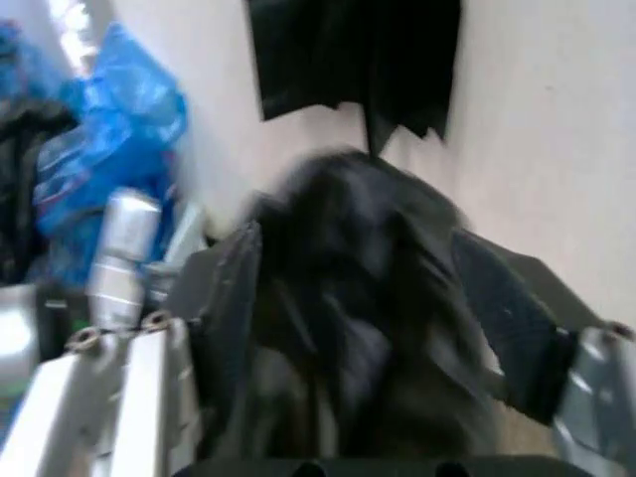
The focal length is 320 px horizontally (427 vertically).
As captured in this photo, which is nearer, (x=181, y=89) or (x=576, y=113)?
(x=576, y=113)

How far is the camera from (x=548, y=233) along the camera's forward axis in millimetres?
430

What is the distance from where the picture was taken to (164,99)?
2.175 ft

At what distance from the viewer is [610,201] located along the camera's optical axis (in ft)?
1.23

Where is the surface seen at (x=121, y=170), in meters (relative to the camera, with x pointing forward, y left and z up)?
(0.651, 0.385, 0.108)

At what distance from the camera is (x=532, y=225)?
437mm

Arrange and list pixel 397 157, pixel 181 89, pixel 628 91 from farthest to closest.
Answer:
pixel 181 89, pixel 397 157, pixel 628 91

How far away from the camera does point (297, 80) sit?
1.412ft

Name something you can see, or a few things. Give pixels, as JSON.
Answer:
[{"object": "blurred garbage bag", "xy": [358, 328]}]

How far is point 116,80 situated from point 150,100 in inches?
2.76

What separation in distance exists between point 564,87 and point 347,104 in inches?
10.79

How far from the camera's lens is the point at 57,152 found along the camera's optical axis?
60.6 centimetres

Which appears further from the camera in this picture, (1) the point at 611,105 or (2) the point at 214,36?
(2) the point at 214,36

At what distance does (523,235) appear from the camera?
449 millimetres

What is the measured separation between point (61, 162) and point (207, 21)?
34.2 centimetres

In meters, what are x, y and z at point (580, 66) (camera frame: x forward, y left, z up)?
(0.336, -0.286, 0.139)

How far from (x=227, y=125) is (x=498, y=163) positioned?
506mm

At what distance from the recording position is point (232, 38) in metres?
0.56
